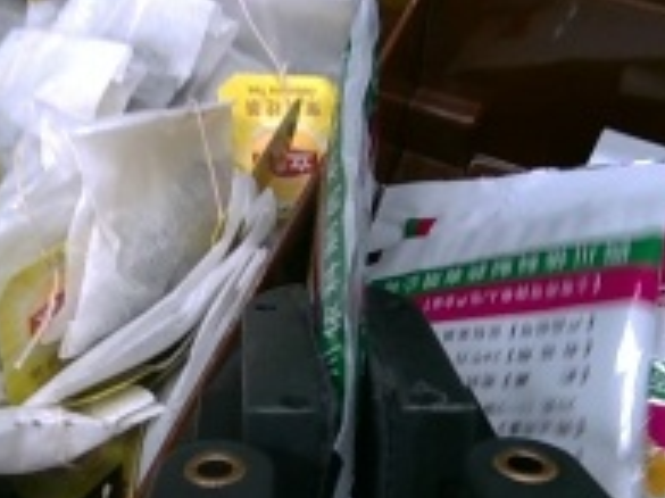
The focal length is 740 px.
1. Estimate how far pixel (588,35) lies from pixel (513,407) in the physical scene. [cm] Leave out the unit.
7.3
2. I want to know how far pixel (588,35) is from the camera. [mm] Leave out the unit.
146
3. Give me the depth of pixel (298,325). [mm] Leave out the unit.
94
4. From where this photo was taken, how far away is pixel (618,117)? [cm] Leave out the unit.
15.9
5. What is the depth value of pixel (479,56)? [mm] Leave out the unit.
159
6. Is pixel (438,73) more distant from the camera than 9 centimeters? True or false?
True
